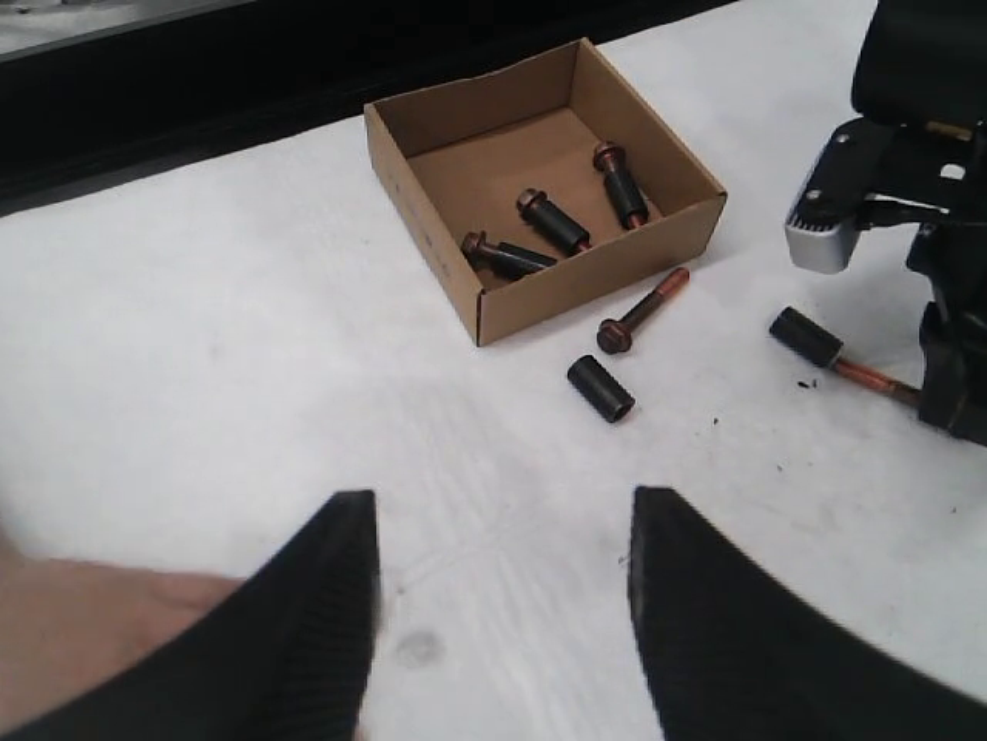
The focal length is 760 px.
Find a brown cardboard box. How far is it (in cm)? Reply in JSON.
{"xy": [457, 147], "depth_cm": 48.7}
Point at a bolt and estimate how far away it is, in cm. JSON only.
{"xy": [614, 338], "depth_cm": 39.5}
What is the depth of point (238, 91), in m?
0.522
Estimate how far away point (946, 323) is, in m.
0.314
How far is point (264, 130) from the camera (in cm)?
51.5
